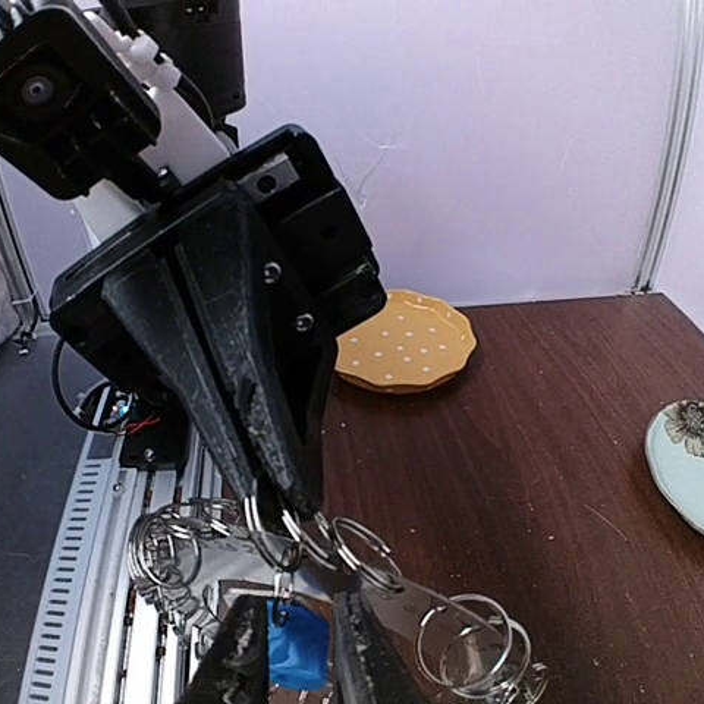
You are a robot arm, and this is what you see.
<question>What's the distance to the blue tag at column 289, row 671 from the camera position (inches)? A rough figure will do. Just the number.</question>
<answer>3</answer>
